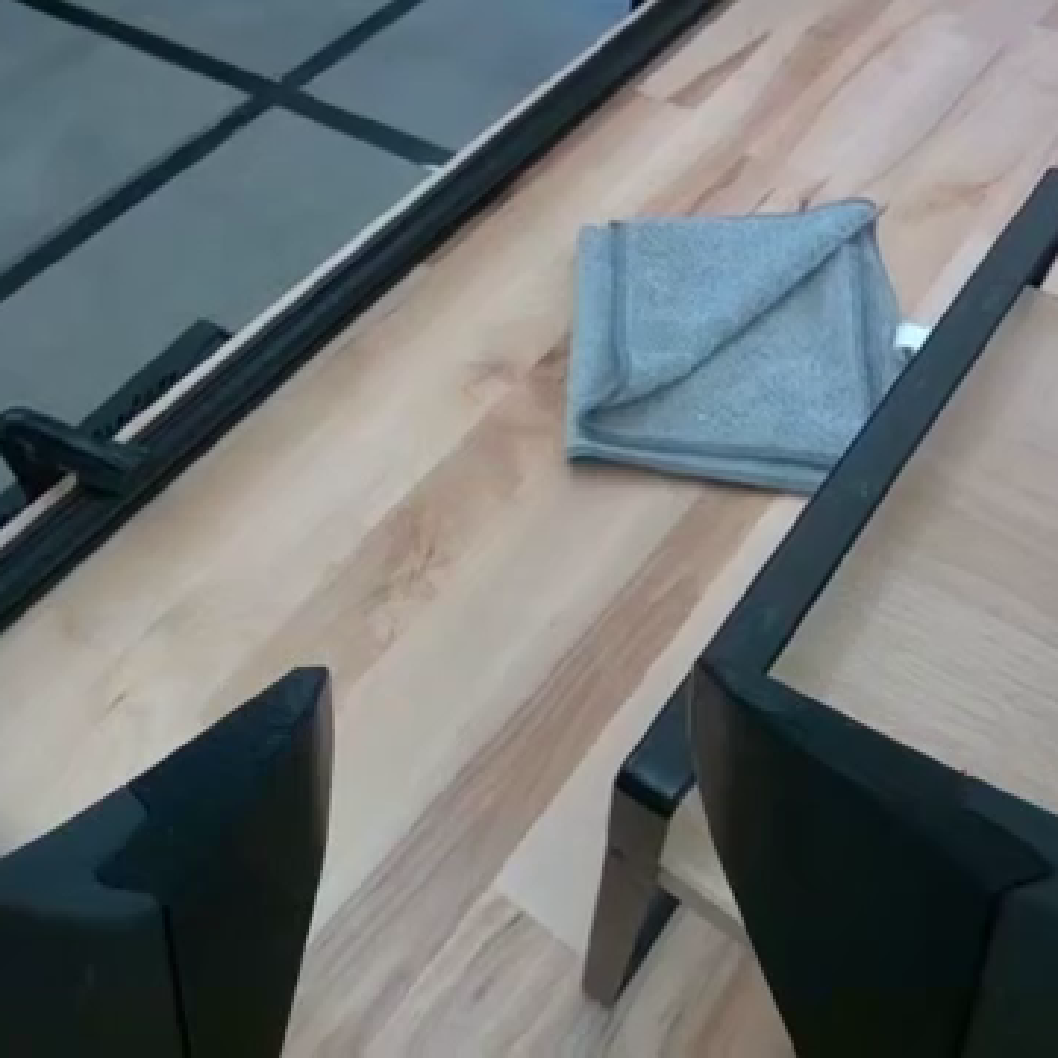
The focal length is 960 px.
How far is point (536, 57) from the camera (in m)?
2.177
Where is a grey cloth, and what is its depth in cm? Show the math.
Position in the image: (739, 362)
Opposite edges: (574, 345), (894, 345)
Apparent size = 894 - 574 = 320 px
Physical size ≈ 14.6 cm
Distance = focal length · physical size / apparent size = 960 · 14.6 / 320 = 43.8 cm
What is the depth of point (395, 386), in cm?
46.6
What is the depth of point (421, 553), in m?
0.408
